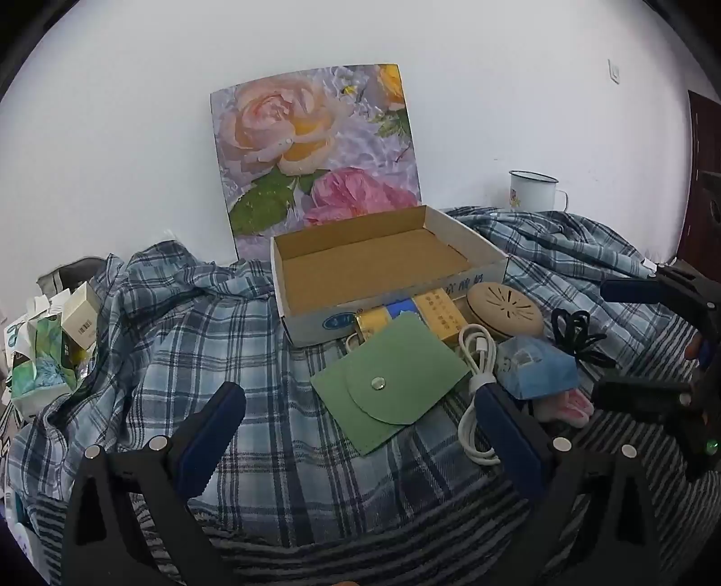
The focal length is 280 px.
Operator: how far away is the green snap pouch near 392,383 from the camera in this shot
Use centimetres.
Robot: 18.4 centimetres
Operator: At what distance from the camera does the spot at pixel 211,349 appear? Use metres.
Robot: 0.249 metres
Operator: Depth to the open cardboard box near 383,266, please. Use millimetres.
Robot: 345 millimetres
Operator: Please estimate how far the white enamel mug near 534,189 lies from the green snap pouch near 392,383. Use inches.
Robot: 18.1 inches
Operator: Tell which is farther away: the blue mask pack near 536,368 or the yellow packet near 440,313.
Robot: The yellow packet
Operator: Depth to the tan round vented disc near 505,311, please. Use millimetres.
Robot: 220 millimetres
